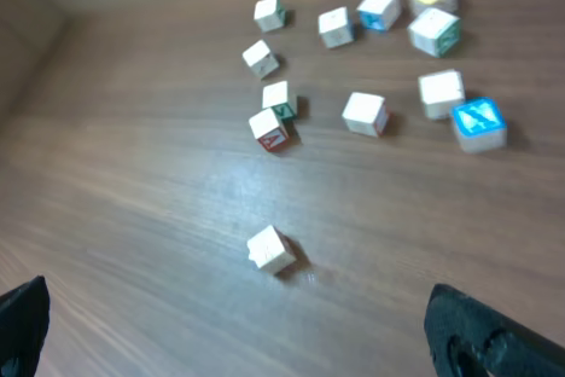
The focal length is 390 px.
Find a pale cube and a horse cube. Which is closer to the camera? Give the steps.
Pale cube: at (336, 33), depth ≈ 45.5 cm
Horse cube: at (436, 27), depth ≈ 38.0 cm
Comparison: 38.0 < 45.5
Closer to the camera: horse cube
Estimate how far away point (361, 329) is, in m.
0.318
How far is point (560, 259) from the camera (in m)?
0.274
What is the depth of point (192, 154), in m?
0.512
